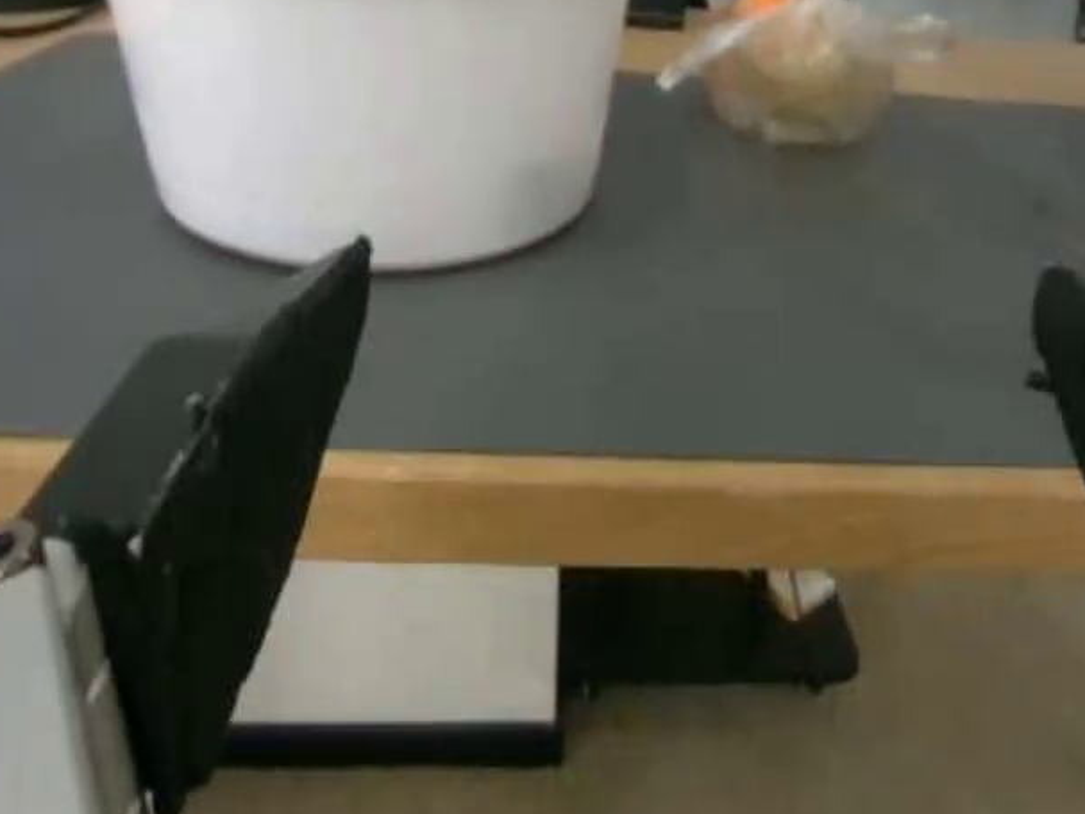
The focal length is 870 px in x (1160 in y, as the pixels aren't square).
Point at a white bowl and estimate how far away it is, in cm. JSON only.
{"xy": [385, 65], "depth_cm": 28.1}
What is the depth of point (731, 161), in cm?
45.7
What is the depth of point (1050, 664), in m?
1.378
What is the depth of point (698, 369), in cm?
28.9
